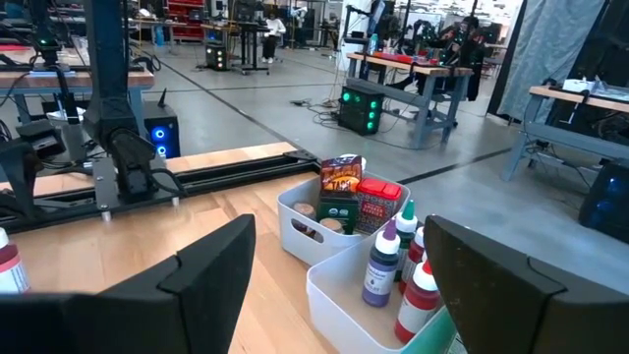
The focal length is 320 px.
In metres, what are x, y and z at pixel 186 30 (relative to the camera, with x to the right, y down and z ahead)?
(-2.448, -2.781, 6.140)

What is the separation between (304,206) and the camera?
48.8 cm

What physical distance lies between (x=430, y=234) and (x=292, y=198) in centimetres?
39.6

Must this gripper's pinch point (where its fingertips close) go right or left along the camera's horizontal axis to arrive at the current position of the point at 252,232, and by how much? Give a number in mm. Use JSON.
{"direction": "left", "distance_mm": 30}

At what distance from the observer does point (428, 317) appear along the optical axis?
334mm

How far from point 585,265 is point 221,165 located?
2.207 m

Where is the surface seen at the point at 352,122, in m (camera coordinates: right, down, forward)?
(0.469, -0.620, 3.788)

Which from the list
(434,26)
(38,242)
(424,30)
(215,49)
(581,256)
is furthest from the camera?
(215,49)

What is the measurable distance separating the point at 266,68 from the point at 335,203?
5890mm

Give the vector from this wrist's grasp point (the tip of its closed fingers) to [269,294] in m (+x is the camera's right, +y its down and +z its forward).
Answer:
(-0.066, 0.135, 0.298)

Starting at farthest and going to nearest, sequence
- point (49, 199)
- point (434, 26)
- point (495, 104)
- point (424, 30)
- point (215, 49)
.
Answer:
point (215, 49) → point (495, 104) → point (434, 26) → point (424, 30) → point (49, 199)

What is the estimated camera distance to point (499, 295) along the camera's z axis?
0.070 meters

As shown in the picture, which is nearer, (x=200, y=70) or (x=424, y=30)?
(x=424, y=30)

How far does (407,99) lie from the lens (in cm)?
342.4

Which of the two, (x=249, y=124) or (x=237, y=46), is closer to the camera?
(x=249, y=124)

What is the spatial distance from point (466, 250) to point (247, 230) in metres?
0.061

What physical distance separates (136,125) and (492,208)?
2500 mm

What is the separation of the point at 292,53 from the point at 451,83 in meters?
3.864

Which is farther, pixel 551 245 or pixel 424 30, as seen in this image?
pixel 424 30

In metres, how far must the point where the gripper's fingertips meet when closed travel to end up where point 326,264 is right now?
0.277

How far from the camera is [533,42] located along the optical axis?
3.966 meters

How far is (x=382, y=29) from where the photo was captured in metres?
3.625

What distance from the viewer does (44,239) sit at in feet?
1.508

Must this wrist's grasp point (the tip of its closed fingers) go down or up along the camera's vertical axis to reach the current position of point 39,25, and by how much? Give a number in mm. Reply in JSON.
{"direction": "up", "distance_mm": 705}

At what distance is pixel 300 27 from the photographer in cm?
581.4

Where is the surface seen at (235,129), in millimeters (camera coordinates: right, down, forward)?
(-828, -486, 3418)

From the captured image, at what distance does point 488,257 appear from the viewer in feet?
0.244
